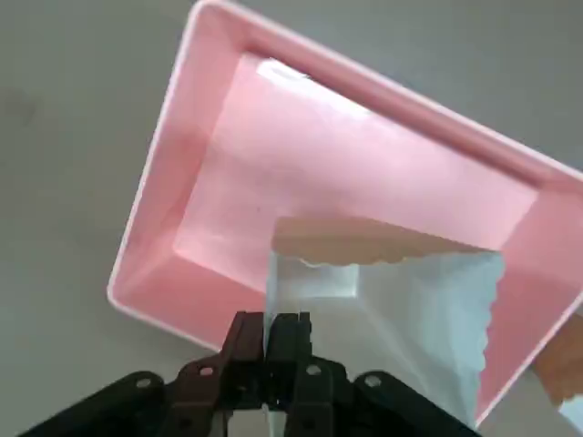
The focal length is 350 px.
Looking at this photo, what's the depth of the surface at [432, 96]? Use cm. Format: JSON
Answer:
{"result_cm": 31.0}
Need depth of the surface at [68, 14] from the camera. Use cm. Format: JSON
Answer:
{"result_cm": 31.9}
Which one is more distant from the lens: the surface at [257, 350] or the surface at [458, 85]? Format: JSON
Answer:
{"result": "surface at [458, 85]"}
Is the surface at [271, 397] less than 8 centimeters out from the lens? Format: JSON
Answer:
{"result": false}
